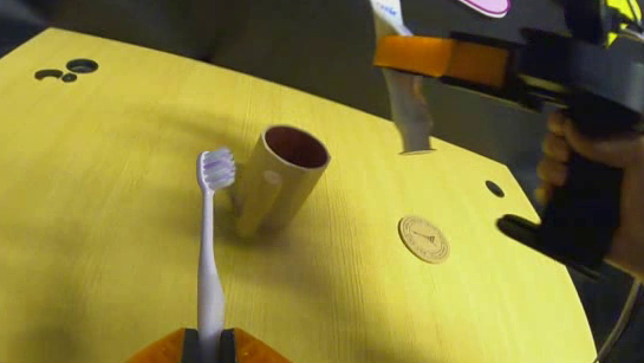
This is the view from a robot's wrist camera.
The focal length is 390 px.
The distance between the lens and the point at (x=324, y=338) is 33 centimeters.
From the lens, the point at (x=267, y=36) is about 58 centimeters away.
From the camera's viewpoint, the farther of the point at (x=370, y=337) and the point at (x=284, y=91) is the point at (x=284, y=91).
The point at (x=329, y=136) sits 63 centimeters from the camera.
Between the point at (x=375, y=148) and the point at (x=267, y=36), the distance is 28 centimeters.
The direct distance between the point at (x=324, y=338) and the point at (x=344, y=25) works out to 51 centimeters.
